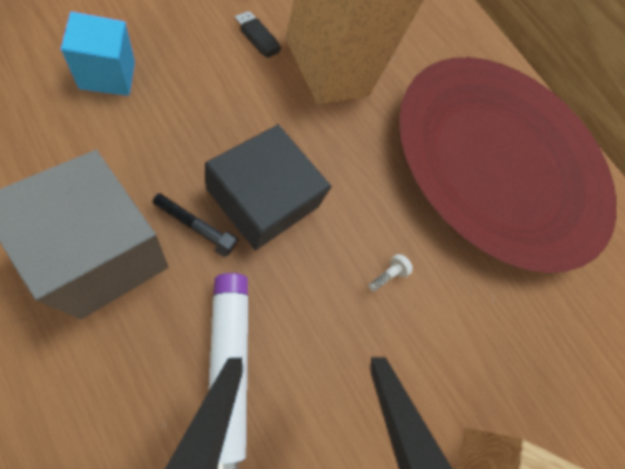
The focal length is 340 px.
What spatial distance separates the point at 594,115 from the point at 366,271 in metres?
0.482

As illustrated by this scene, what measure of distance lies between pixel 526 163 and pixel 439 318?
0.162 m

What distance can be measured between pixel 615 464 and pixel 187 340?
27.2 cm

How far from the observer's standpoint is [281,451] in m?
0.162

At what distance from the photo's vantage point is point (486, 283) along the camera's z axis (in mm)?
237

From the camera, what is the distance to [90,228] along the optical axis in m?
0.132

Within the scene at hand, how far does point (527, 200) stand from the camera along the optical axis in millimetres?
274

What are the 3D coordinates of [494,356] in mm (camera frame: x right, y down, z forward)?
(115, 79, 217)

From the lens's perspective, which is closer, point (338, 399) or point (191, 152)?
point (338, 399)

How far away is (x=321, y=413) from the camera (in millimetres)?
175

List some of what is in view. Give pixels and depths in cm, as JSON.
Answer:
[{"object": "bolt", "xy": [398, 266], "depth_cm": 21.1}, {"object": "box", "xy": [351, 12], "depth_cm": 19.7}, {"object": "marker", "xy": [225, 346], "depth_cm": 15.8}, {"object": "cube", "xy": [73, 235], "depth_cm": 13.0}, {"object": "block", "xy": [265, 185], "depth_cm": 18.5}]

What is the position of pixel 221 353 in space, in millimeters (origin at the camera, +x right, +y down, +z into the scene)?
(-44, 58, 156)

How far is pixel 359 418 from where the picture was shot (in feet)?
0.587

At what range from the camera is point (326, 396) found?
0.179 m

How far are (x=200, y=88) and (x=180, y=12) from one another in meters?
0.071

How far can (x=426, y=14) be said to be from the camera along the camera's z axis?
339mm
